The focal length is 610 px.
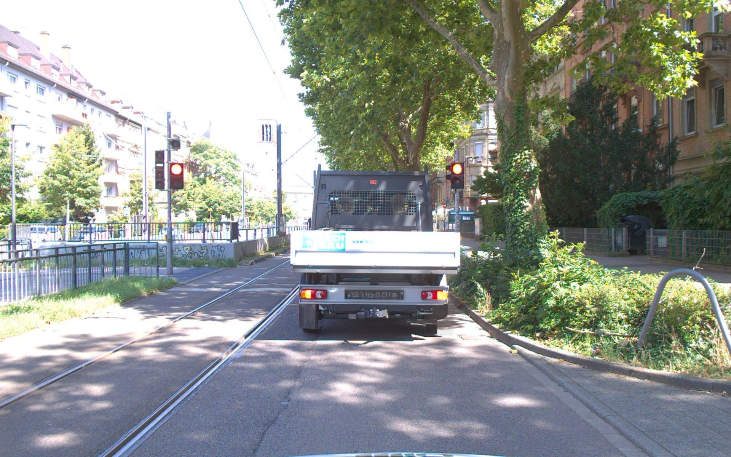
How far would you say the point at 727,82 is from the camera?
83.5ft

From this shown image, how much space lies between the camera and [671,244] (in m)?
19.5

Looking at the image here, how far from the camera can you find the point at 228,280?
16.5 meters

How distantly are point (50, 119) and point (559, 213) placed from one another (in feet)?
179

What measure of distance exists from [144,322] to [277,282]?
21.3 feet

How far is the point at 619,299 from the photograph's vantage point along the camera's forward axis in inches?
281

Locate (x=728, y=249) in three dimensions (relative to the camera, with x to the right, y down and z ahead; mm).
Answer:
(10530, 689, 18153)

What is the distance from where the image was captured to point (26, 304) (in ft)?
32.9

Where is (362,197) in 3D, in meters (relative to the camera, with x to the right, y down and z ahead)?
(-0.15, -0.41, 9.96)

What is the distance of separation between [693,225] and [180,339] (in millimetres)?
15764

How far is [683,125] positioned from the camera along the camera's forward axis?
95.3 feet

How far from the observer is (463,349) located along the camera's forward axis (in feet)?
24.8

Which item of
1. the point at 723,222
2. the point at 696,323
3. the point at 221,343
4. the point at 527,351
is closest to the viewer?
the point at 696,323

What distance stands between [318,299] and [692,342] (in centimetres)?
431

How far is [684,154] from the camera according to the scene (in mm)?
28893

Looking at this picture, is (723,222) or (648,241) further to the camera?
(648,241)

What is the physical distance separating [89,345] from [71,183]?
144 feet

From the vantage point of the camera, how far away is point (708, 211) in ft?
58.7

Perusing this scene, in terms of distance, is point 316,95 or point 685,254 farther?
point 316,95

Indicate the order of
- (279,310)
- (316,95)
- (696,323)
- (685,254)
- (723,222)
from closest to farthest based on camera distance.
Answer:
(696,323)
(279,310)
(723,222)
(685,254)
(316,95)

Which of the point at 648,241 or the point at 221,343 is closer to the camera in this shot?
the point at 221,343

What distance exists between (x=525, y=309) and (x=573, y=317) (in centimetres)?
109

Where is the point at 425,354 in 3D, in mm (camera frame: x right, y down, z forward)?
(633, 1464, 7273)
